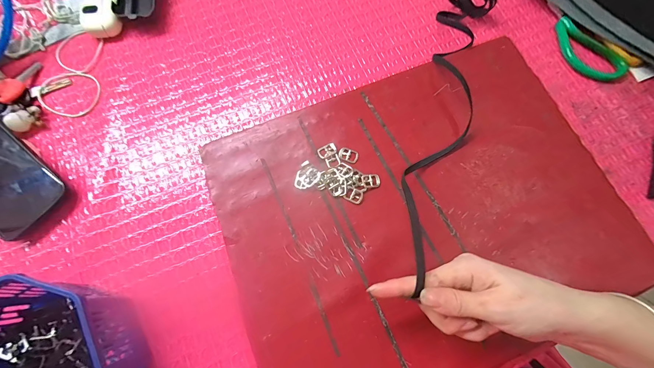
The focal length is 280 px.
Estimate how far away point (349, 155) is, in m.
0.29
